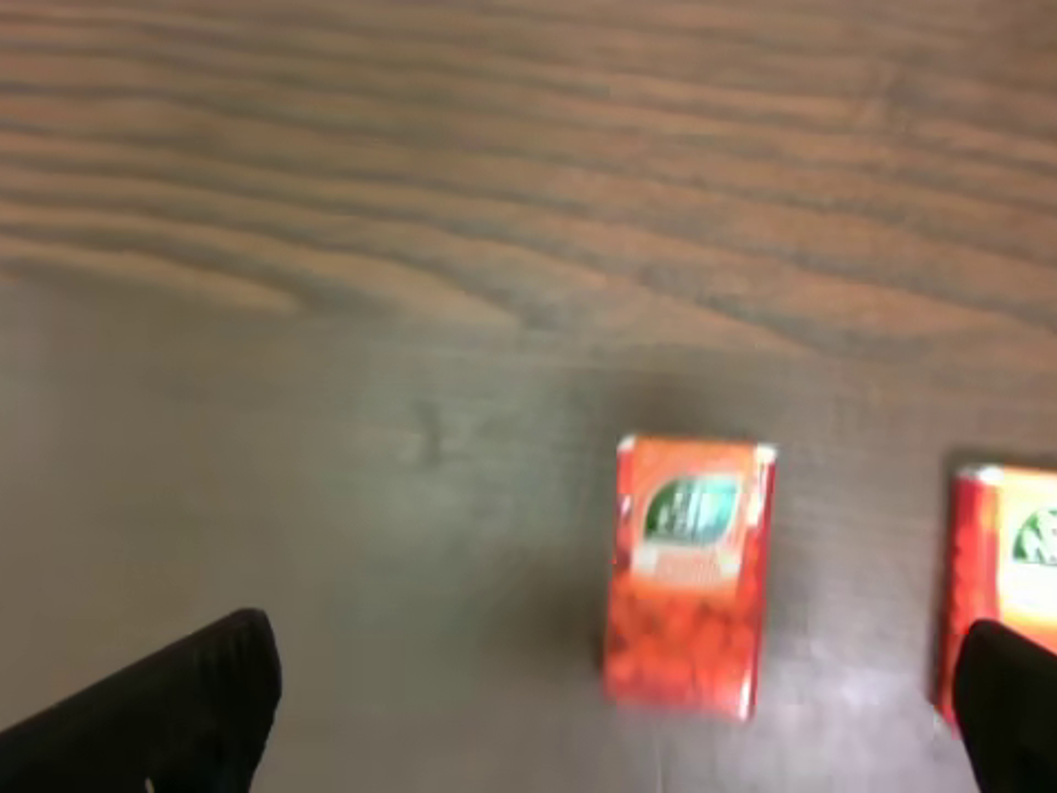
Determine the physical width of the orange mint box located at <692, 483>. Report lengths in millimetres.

Around 36 mm.

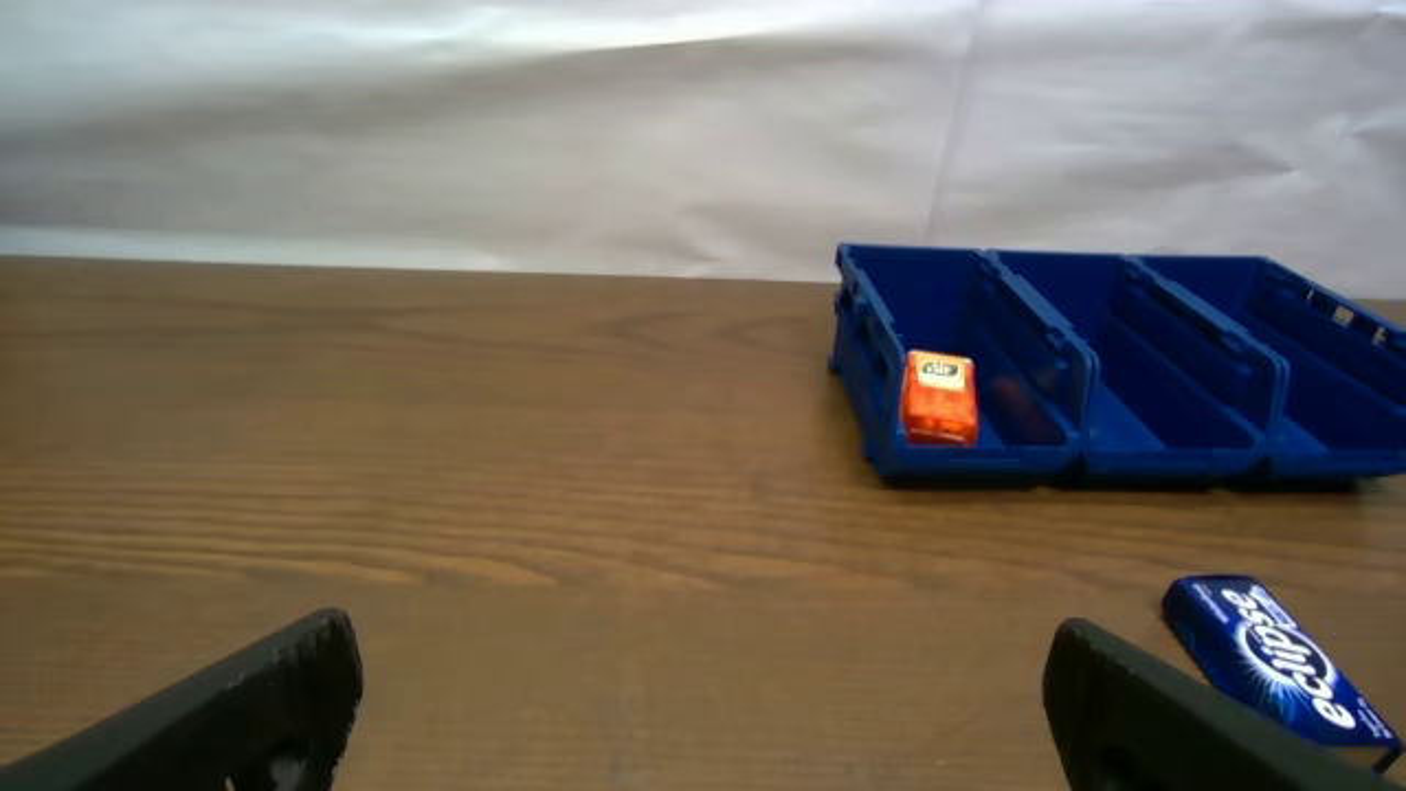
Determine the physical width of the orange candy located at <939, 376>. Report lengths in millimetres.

Around 41 mm.

